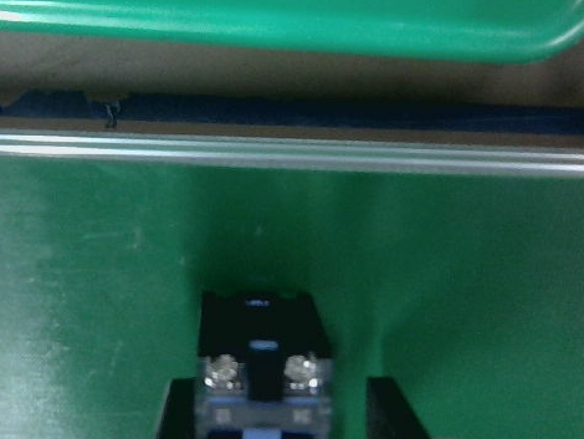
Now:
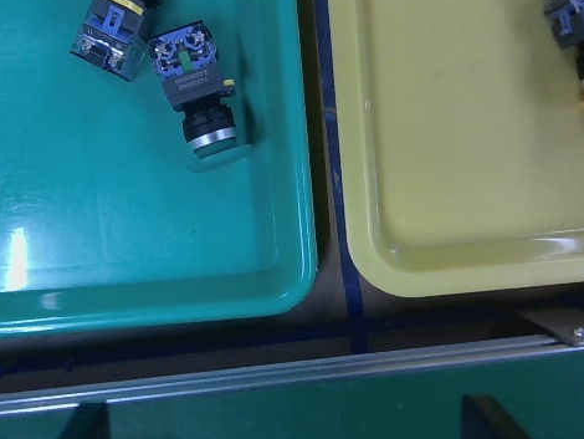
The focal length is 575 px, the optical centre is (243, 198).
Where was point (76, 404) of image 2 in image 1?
[145, 154]
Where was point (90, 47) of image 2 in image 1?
out of view
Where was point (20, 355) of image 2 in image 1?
[29, 85]
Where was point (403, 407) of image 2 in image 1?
out of view
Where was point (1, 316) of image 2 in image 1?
out of view
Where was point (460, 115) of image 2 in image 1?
out of view
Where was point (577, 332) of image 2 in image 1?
out of view
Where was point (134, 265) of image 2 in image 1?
out of view
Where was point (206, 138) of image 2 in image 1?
out of view
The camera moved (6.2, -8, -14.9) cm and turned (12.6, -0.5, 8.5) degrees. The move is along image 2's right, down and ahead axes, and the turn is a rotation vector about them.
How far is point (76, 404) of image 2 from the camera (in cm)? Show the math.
Same point in image 1: (145, 154)
Lens distortion: small
Without the rotation = (145, 154) rotated by (-12.6, 0.5, -8.5) degrees = (153, 295)
Disparity in y = 295 - 404 = -109 px
Pixels from centre = 295 - 198 = 97 px
Depth = (focal length * move down - pixels from centre * move ahead) / disparity = (575 * (-8) - 97 * (-14.9)) / (-109) = (-4600 - (-1445.3)) / (-109) = -3154.7 / (-109) = 28.9 cm
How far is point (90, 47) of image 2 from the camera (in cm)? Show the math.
Same point in image 1: out of view, so can't triangulate
Depth by eye ~ 30.5 cm
